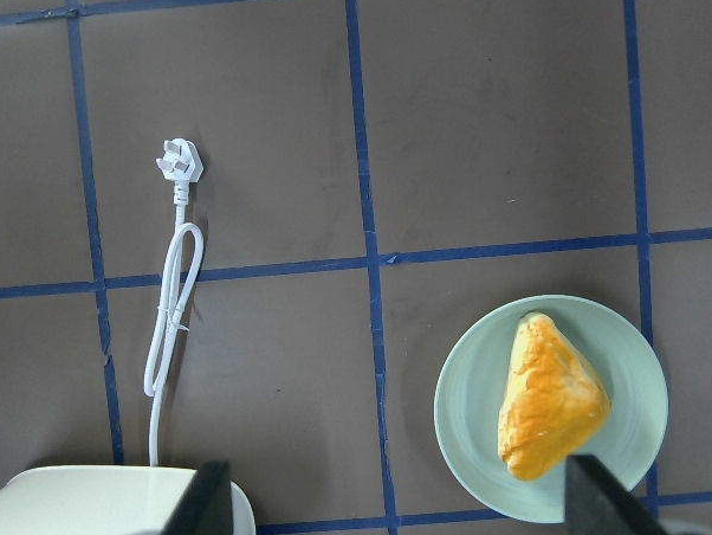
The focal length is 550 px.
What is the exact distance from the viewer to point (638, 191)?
47.1cm

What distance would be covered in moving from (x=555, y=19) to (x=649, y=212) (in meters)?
0.18

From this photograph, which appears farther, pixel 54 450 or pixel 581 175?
pixel 54 450

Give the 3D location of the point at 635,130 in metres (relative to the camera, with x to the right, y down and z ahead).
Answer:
(0.240, -0.117, 0.467)

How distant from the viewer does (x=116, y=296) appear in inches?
19.31

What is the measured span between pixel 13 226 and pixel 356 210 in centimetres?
30.6

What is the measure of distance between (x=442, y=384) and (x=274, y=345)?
0.15 meters

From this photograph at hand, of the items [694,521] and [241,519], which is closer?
[241,519]

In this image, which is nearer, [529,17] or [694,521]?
[529,17]

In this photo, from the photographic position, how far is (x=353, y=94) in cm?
47.0

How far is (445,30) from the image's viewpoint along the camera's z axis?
1.521 feet

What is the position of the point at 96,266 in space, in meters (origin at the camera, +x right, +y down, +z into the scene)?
(-0.232, -0.001, 0.489)

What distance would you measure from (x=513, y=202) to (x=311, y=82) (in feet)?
0.67

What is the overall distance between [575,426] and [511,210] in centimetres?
18.7

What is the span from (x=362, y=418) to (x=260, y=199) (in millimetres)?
216

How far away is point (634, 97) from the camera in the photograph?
0.46 m

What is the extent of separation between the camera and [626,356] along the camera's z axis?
18.41 inches

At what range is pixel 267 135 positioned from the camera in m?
0.47

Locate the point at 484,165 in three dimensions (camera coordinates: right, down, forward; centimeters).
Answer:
(11.1, -8.9, 47.2)

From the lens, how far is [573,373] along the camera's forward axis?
1.451ft

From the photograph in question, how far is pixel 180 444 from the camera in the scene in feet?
1.64
